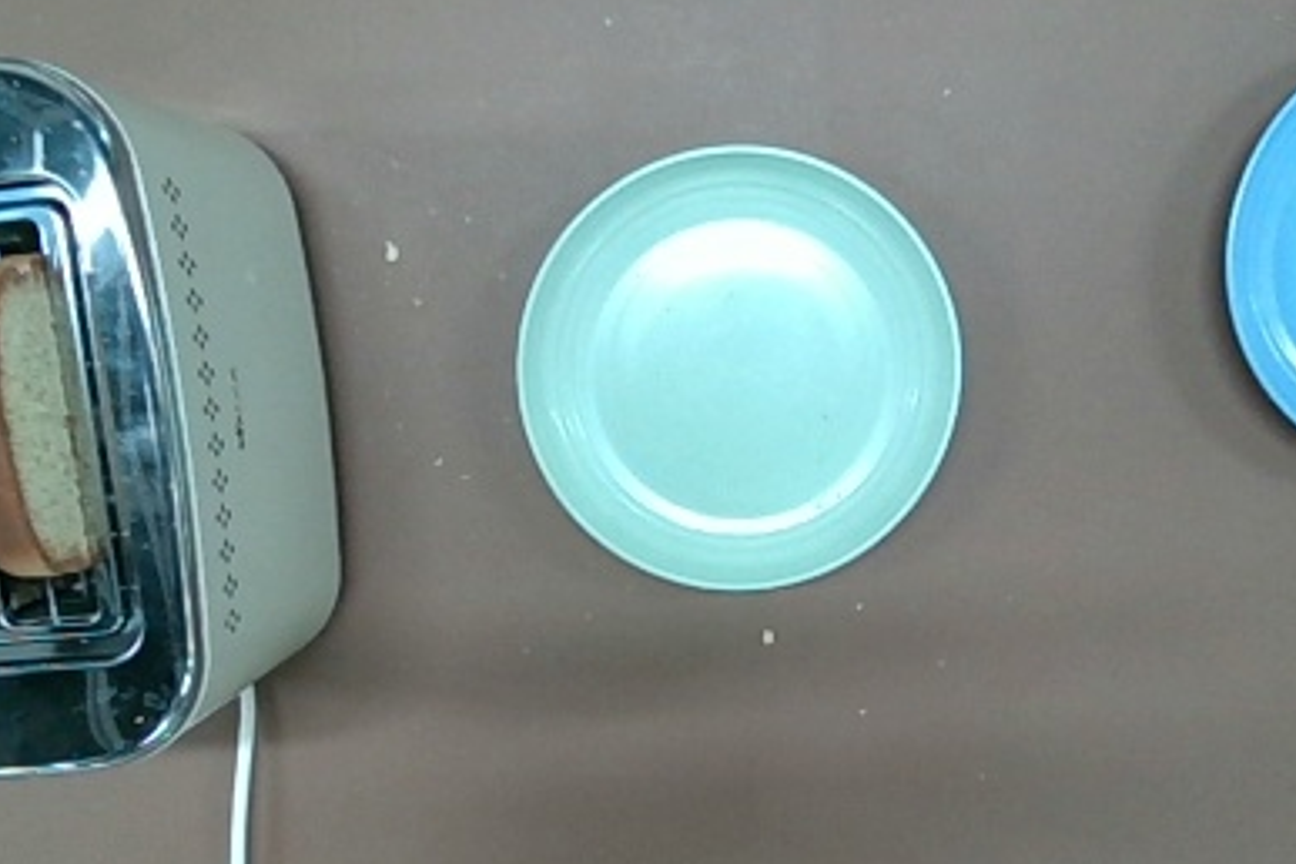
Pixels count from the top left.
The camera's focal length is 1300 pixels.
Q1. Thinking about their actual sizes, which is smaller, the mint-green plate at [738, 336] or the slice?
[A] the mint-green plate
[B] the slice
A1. [B] the slice

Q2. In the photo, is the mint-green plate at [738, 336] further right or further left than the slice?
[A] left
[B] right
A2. [B] right

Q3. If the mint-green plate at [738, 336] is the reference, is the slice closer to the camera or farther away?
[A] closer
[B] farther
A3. [A] closer

